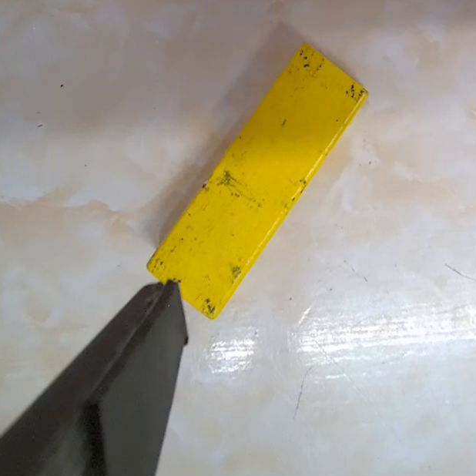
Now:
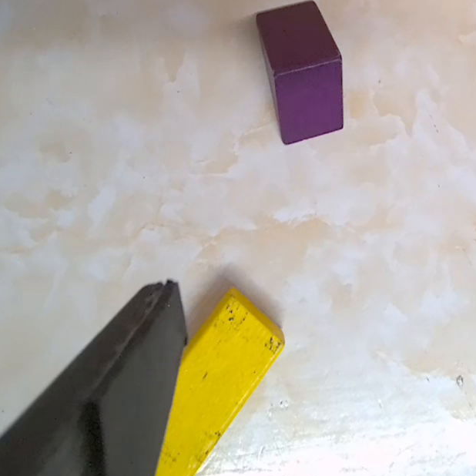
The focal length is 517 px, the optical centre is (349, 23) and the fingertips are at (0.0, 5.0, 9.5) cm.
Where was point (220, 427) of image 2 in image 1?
[306, 176]
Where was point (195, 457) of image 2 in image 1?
[281, 203]
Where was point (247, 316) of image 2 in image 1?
[324, 63]
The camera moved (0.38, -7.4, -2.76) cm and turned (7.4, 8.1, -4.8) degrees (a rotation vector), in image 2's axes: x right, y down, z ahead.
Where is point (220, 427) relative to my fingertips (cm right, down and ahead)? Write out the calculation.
Match in image 1: (306, 176)
Lens distortion: small, but non-square pixels can throw off triangulation
Depth by eye ≈ 19.6 cm
Right of the camera ≈ -4.9 cm
Down from the camera ≈ 14.4 cm
Offset = (right, down, depth) - fingertips = (-4.9, 14.4, 19.6) - (0.0, 5.0, 9.5) = (-4.9, 9.4, 10.1) cm
If I closed now, would that point be between the fingertips? no
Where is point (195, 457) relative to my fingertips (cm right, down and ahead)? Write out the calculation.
Match in image 1: (281, 203)
Lens distortion: small, but non-square pixels can throw off triangulation
Depth by eye ≈ 19.2 cm
Right of the camera ≈ -5.8 cm
Down from the camera ≈ 15.1 cm
Offset = (right, down, depth) - fingertips = (-5.8, 15.1, 19.2) - (0.0, 5.0, 9.5) = (-5.8, 10.1, 9.7) cm
If I closed now, would that point be between the fingertips? no
